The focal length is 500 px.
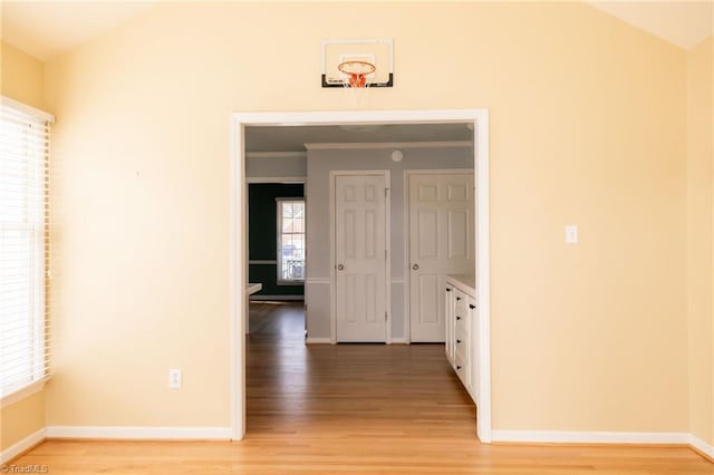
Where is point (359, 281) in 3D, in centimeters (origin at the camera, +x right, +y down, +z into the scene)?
(3, 53, 605)

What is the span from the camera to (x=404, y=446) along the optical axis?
118 inches

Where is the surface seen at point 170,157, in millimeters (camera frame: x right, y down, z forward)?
(-1165, -497, 3109)

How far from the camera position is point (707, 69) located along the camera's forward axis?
9.27 ft

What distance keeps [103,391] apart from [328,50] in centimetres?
255

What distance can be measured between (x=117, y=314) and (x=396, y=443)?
1901 mm

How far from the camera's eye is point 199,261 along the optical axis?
3105 mm

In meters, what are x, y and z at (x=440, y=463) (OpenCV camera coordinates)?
(0.46, 1.26, 2.78)

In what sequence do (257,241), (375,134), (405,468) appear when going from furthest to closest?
(257,241)
(375,134)
(405,468)

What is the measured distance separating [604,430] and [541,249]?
115 centimetres

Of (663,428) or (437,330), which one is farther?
(437,330)

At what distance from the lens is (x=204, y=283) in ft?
10.2

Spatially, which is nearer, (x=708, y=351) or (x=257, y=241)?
(x=708, y=351)

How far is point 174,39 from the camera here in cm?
311

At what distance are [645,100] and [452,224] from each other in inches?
123

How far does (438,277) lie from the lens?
600 cm

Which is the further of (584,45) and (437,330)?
(437,330)

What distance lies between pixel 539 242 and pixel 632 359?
35.1 inches

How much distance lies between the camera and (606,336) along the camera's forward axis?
301 centimetres

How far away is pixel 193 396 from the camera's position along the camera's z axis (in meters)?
3.10

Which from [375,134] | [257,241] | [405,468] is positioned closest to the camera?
[405,468]

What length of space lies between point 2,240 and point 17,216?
177 millimetres

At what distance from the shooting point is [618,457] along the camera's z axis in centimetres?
283
